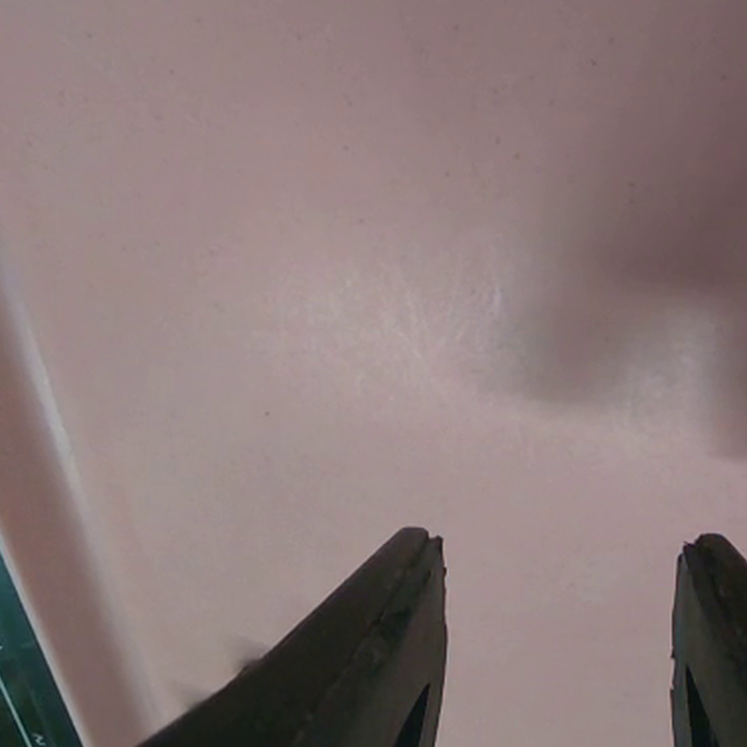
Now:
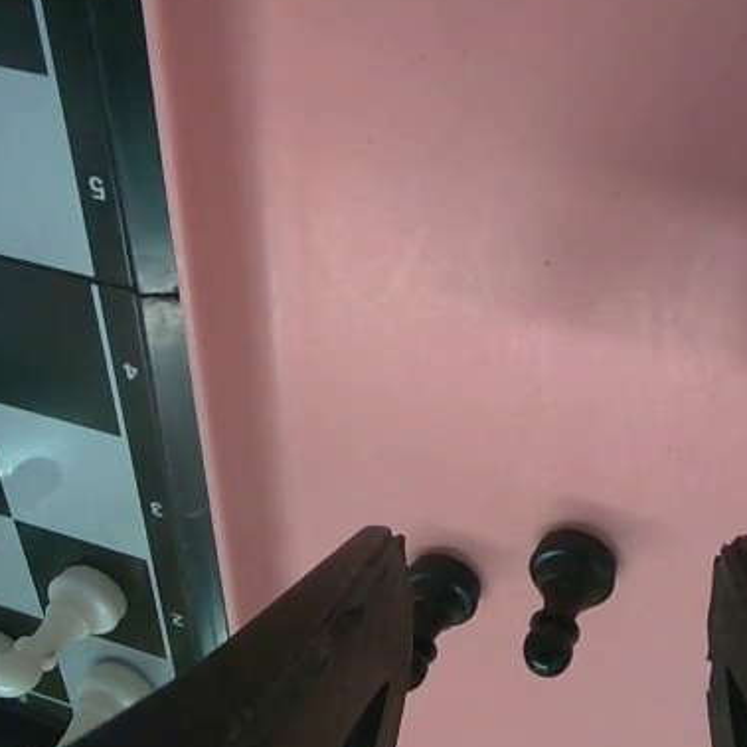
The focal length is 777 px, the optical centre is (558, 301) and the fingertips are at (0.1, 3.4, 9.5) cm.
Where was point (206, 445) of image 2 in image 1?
[20, 587]
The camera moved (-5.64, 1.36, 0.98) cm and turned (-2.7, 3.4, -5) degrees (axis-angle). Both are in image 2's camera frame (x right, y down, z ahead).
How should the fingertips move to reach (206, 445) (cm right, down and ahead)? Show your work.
In image 1: (20, 587)
Lens distortion: small
Corrected for the turn = (20, 587) rotated by (2.7, -3.4, 5) degrees = (-65, 507)
Disparity in x = -65 - 206 = -271 px
Pixels from centre = -65 - 558 = -623 px
Depth = (focal length * move right - pixels from centre * move ahead) / disparity = (777 * (-5.64) - (-623) * 0.98) / (-271) = (-4382.28 - (-610.54)) / (-271) = -3771.74 / (-271) = 13.9 cm
Right of the camera = (x - centre x) * depth / focal length = (206 - 558) * 13.9 / 777 = -6.3 cm
Down from the camera = (y - centre y) * depth / focal length = (445 - 301) * 13.9 / 777 = 2.6 cm
From the fingertips = (right, down, depth) - fingertips = (-6.3, 2.6, 13.9) - (0.1, 3.4, 9.5) = (-6.4, -0.8, 4.4) cm
If I closed now, would that point be between the fingertips? no
